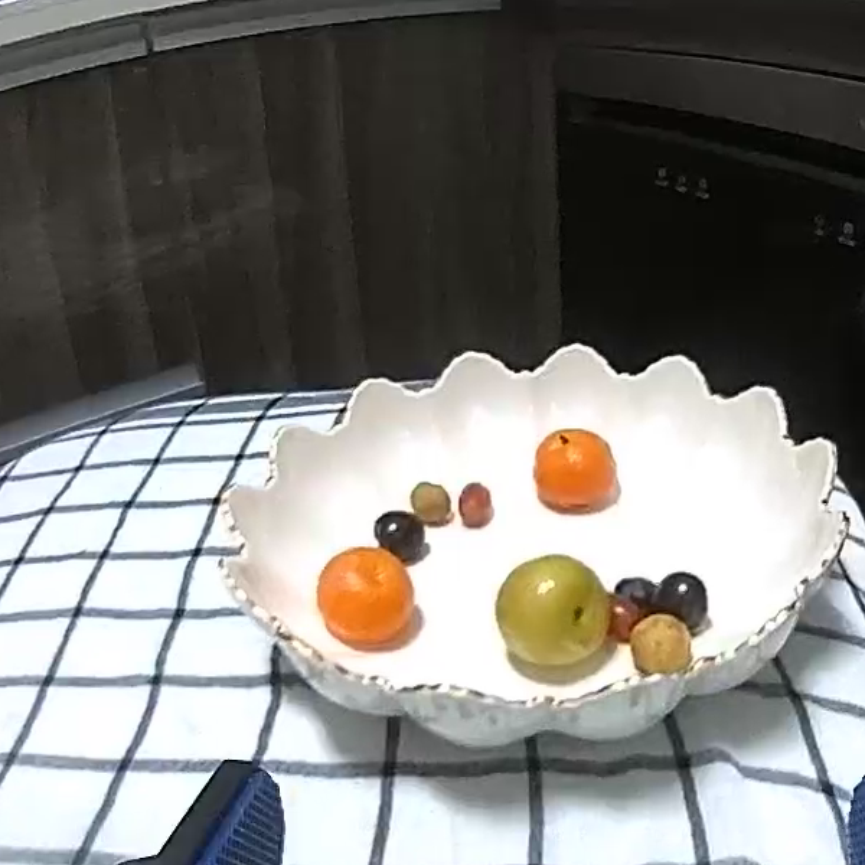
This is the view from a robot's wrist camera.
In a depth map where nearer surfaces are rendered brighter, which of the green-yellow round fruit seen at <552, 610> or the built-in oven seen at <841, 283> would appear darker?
the built-in oven

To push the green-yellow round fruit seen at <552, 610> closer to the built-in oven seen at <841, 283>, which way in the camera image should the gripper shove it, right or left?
right

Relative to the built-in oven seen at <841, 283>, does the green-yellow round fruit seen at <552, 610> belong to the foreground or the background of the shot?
the foreground

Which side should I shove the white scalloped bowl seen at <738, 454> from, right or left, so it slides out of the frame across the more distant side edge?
right

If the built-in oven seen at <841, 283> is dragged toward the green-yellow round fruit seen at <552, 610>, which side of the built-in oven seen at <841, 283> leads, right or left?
left

